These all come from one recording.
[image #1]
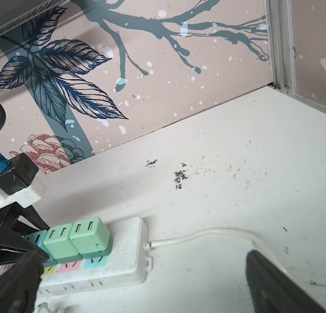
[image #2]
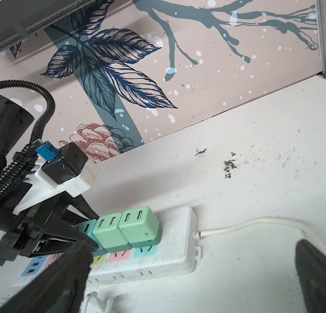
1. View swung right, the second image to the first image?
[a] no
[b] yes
b
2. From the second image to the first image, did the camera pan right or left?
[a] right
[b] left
a
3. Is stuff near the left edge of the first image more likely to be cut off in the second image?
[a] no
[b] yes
a
